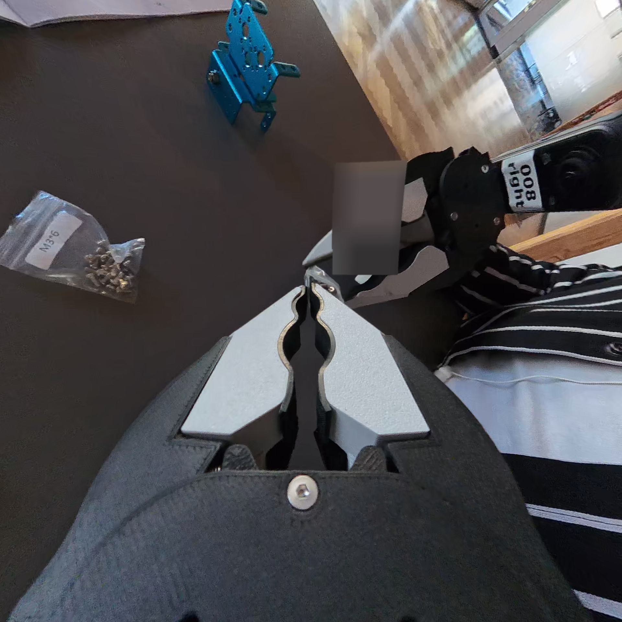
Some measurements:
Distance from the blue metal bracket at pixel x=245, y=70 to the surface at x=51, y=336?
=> 22.6 cm
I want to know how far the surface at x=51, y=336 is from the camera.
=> The depth is 12.9 cm.
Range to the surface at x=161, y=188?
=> The camera is 17.7 cm from the surface at x=161, y=188.
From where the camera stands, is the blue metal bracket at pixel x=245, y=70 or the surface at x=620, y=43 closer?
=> The blue metal bracket at pixel x=245, y=70 is nearer the lens.
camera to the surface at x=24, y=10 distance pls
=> Roughly 15.4 cm from the viewpoint.
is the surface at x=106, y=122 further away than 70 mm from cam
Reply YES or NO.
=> YES
